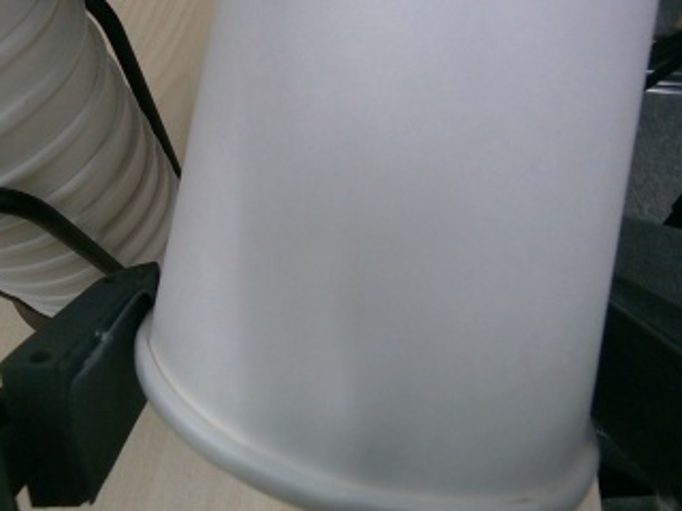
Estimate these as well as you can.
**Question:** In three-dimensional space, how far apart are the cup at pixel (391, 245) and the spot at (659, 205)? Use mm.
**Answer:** 1434

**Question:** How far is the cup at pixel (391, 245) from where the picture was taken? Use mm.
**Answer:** 54

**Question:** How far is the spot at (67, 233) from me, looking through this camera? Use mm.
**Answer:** 132

